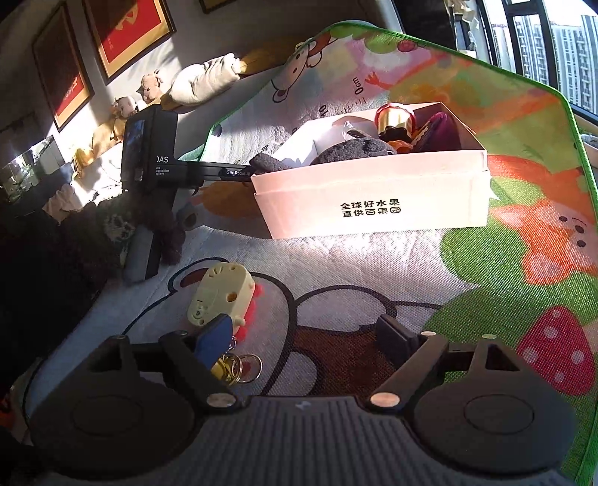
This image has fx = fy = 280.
The yellow keychain toy @ (220, 295) sits 0.188 m from the camera.
The distance from the camera to pixel (228, 144) exceeds that to pixel (312, 196) by 0.613 m.
The photo places pixel (266, 459) at a depth of 0.038 m.
Measured from the camera, pixel (419, 190) is 0.199 m away.
Pixel (230, 65) sits 1.062 m from the camera.
From where the picture was taken, pixel (457, 314) is about 0.152 m away.
Pixel (216, 343) has a depth from the camera of 0.111 m.
In the real scene, pixel (457, 314) and the yellow keychain toy @ (220, 295) are separated by 0.158 m, point to point.
